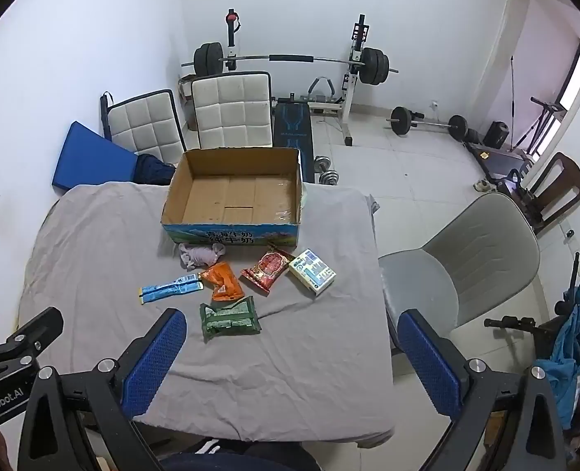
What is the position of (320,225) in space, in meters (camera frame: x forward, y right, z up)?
(0.680, 0.082, 0.028)

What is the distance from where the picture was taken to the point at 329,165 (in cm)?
174.7

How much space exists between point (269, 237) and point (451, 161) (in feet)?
7.453

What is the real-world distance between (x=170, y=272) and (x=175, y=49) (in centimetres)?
194.3

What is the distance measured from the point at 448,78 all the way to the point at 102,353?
309.7cm

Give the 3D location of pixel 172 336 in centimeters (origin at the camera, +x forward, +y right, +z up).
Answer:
(10.2, -5.5, -4.7)

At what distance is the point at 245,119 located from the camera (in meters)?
1.185

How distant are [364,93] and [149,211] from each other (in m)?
2.262

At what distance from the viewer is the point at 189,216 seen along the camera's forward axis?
2.194 feet

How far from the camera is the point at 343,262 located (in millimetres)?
623

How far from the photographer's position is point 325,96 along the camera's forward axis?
6.930ft

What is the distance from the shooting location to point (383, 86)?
6.655 feet

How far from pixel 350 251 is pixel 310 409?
0.397m

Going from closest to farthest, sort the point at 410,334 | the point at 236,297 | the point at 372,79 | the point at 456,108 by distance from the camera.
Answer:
the point at 410,334 → the point at 236,297 → the point at 372,79 → the point at 456,108

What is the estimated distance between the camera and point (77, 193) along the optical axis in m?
0.688

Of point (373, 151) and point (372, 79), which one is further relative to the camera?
point (373, 151)

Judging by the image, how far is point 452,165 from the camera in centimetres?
199.3

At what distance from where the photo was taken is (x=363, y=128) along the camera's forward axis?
2164mm

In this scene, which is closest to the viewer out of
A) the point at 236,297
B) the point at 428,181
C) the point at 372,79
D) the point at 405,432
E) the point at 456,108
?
the point at 236,297

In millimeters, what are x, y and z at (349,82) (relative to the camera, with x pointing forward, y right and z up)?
(1799, 492, 1276)

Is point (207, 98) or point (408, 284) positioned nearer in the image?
point (408, 284)

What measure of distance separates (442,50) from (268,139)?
199.0 centimetres

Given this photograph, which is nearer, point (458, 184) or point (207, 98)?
point (207, 98)
